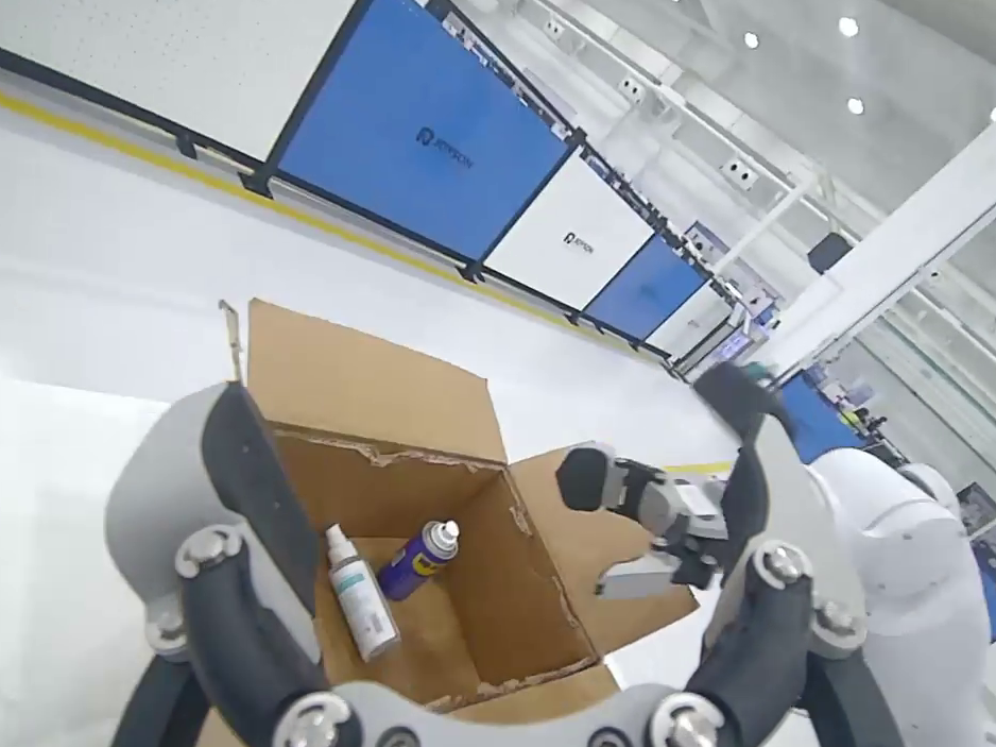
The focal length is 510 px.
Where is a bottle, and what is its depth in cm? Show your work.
Location: (373, 627)
Edge pixels: (332, 525), (382, 651)
Size in the image = √((382 − 332)² + (651 − 525)²) = 136 px
Actual size ≈ 13.7 cm
Distance from the camera = focal length × actual size ÷ size in the image = 510 × 13.7 ÷ 136 = 51.4 cm
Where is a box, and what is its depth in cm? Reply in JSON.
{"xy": [388, 436], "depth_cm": 48.7}
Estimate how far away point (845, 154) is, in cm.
707.6
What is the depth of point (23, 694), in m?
0.310
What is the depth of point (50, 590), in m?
0.360
